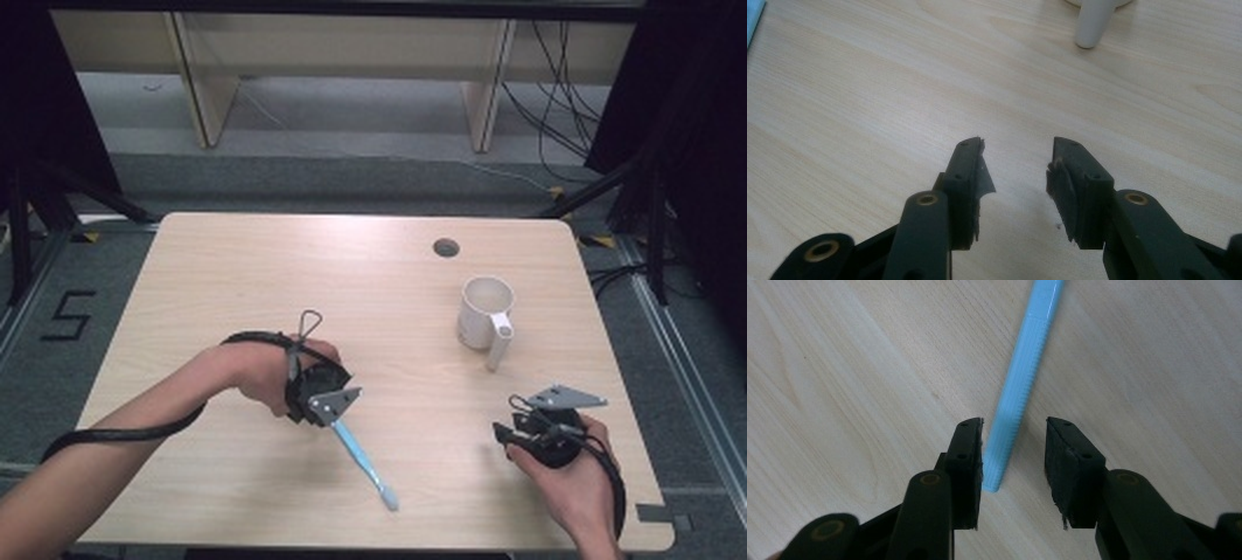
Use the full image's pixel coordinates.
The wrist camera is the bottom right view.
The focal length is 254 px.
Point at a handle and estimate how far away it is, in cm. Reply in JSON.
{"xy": [1024, 377], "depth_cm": 11.4}
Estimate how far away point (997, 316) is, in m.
0.119
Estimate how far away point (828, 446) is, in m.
0.148
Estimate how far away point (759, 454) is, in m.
0.158
